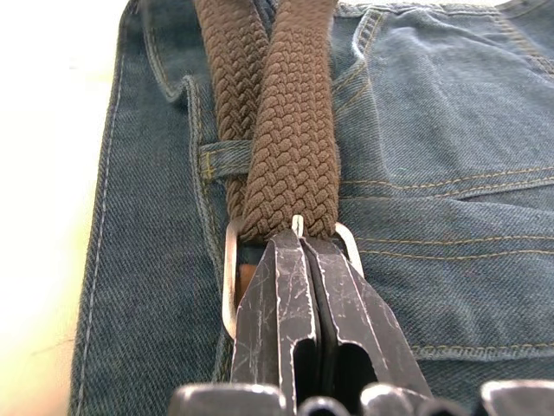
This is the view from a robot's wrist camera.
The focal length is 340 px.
For the log: distance between the buckle located at [232, 277] and the surface at [400, 31]?
1: 31.6 centimetres
2: 19.0 centimetres
3: 11.4 centimetres
4: 52.7 centimetres
=> 2: 19.0 centimetres
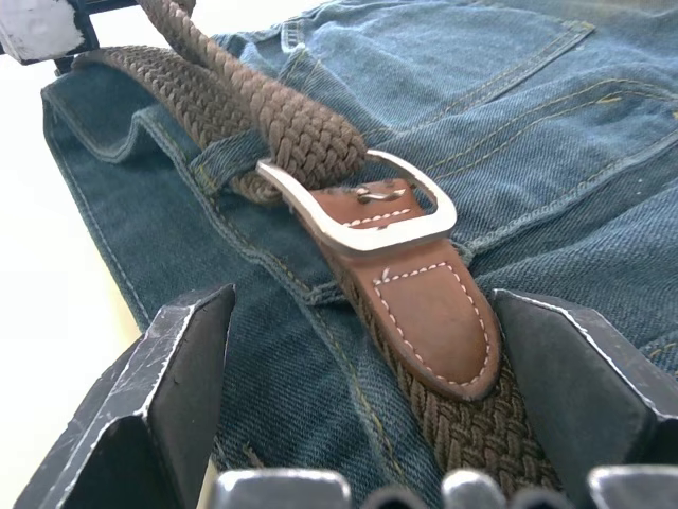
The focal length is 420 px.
For the log: distance between the metal buckle located at [366, 207] and the surface at [60, 440]?
1: 31.8 centimetres
2: 7.8 centimetres
3: 15.8 centimetres
=> 2: 7.8 centimetres
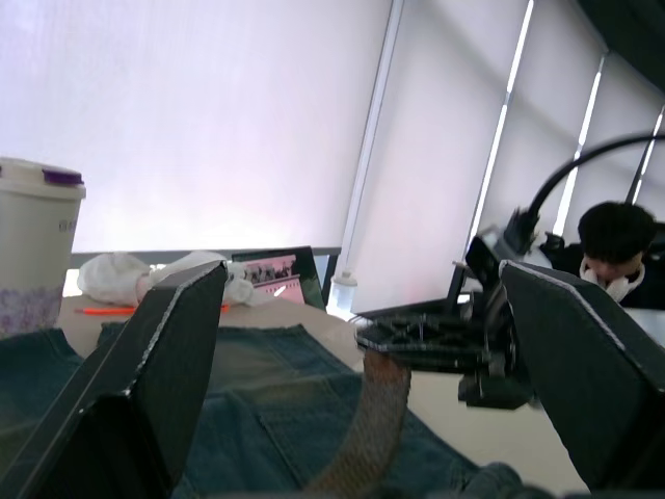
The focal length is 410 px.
For the log: distance between the surface at [133, 19] and the surface at [255, 438]?
1: 44.5 centimetres
2: 25.5 centimetres
3: 77.5 centimetres
=> 3: 77.5 centimetres
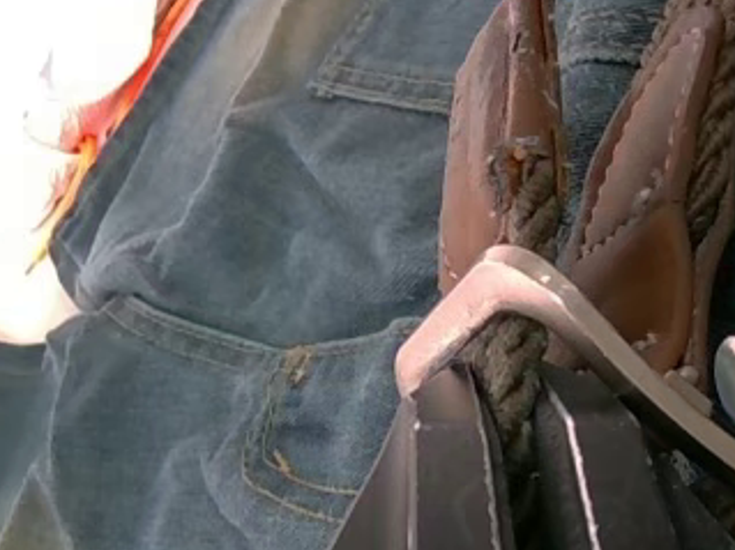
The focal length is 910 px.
For the log: distance between the surface at [690, 463] and the metal buckle located at [602, 369] in centimeters?
=> 1.2 centimetres
